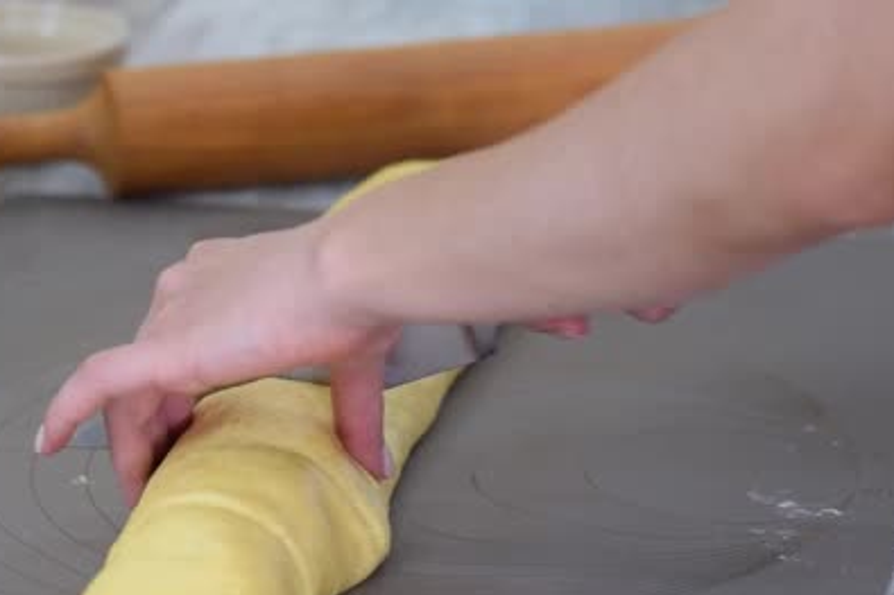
Which is closer to the camera if you compare the yellow dough at (x=238, y=539) and the wooden rolling pin at (x=286, y=109)?
a) the yellow dough
b) the wooden rolling pin
Answer: a
Can you estimate how far the yellow dough at (x=238, y=539) is from the wooden rolling pin at (x=286, y=109)?
a) 167 centimeters
b) 87 centimeters
c) 321 centimeters
d) 45 centimeters
Answer: d
